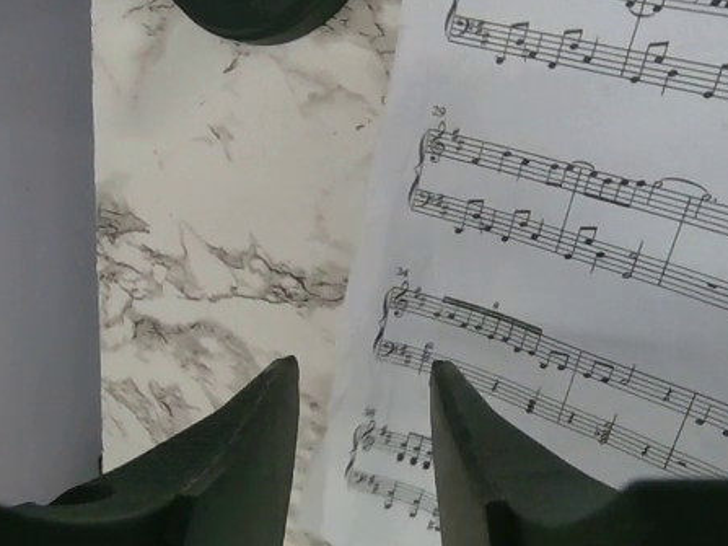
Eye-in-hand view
Input: How far away is the paper at (x=639, y=207) from the hand's fingertips? Give it in metres.
Output: 0.093m
